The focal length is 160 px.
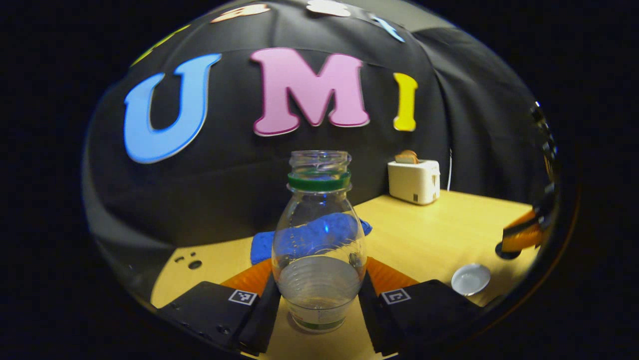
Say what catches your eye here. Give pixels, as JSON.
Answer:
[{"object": "open teacup", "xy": [471, 278]}]

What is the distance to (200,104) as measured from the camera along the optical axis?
0.264 metres

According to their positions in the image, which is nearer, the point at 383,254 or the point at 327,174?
the point at 327,174

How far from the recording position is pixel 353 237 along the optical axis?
8.7 centimetres

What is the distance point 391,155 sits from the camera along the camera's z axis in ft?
1.900

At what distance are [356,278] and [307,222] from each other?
0.051 m

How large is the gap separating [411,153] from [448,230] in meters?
0.382

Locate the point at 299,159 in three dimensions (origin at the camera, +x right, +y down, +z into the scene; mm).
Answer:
(-11, -14, 87)

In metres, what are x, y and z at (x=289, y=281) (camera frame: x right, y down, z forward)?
(-0.018, 0.067, 0.078)

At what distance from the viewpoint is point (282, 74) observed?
0.321 m

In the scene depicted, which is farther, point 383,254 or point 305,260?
point 383,254

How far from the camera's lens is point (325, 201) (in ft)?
0.286

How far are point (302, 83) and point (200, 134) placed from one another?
0.989 ft

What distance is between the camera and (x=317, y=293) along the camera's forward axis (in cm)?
7.3

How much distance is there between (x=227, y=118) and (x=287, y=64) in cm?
23.3

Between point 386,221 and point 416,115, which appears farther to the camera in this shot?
point 416,115

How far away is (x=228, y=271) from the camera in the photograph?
0.260m

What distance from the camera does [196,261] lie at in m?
0.278
